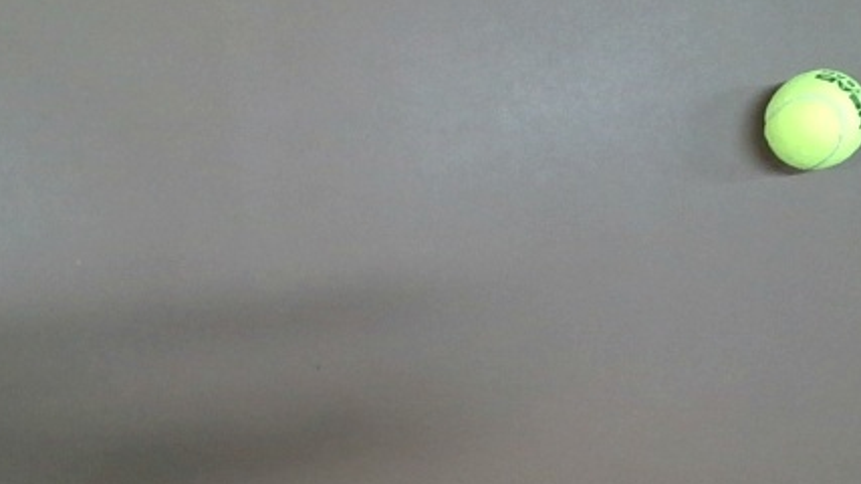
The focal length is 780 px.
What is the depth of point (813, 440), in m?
0.613
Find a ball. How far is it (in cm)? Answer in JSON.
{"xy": [819, 111], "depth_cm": 51.7}
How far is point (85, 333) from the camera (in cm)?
60.5
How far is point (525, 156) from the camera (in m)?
0.576
